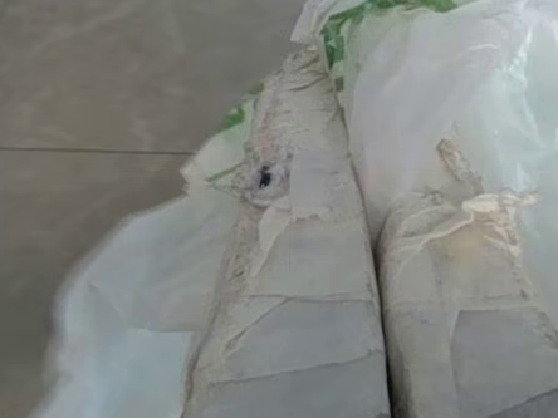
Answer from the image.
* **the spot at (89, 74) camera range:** 1.149 m
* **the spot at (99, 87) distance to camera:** 1.133 m
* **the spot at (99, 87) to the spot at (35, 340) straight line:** 0.395 m
